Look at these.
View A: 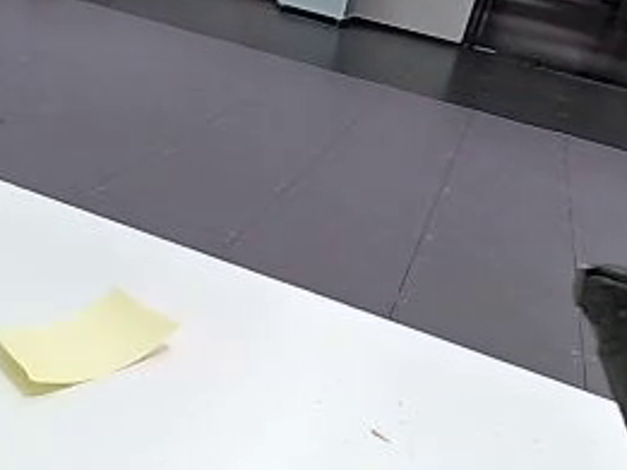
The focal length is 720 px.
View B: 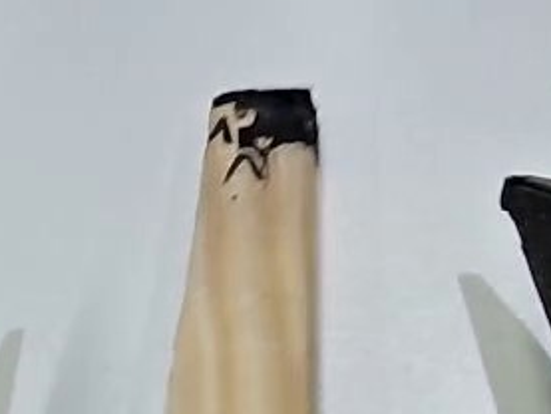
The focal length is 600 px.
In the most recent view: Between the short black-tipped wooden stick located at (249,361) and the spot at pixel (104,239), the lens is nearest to the short black-tipped wooden stick located at (249,361).
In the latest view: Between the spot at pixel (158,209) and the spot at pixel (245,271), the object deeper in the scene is the spot at pixel (158,209).
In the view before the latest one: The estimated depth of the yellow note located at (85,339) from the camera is 14.9 in.
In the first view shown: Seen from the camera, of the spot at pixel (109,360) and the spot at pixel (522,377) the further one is the spot at pixel (522,377).
